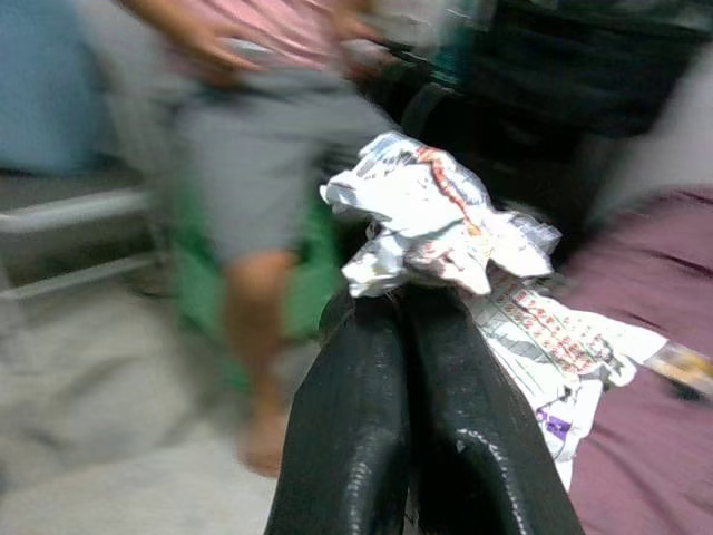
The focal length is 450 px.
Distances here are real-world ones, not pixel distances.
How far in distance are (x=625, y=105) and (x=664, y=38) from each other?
0.12 metres

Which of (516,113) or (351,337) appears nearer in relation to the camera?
(351,337)

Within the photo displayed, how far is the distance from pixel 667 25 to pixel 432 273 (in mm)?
1002

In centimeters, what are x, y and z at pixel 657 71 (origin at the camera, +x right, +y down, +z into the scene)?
(56.7, -36.6, 84.4)

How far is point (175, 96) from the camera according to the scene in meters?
0.84

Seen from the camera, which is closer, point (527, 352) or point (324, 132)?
point (527, 352)

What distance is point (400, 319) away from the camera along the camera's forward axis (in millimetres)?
75

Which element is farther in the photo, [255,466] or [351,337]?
[255,466]

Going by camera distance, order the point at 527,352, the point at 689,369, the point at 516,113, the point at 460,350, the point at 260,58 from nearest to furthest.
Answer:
1. the point at 460,350
2. the point at 527,352
3. the point at 689,369
4. the point at 260,58
5. the point at 516,113

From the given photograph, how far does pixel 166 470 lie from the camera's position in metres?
0.87

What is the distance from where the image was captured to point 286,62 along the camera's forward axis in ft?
2.74

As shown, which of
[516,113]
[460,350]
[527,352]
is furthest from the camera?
[516,113]

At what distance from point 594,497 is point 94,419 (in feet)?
3.14

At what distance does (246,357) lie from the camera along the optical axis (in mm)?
837

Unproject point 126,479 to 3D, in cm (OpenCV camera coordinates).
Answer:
(-43.7, 40.6, 85.4)

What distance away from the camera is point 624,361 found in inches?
3.94

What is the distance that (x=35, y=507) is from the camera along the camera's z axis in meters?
0.81

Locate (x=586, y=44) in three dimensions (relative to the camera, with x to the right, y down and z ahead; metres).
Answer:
(0.431, -0.415, 0.838)

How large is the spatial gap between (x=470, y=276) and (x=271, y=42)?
869mm

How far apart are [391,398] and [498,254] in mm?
37

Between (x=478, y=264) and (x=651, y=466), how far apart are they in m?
0.52

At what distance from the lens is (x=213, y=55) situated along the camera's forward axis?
745 mm

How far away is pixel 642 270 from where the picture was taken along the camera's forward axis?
809 mm
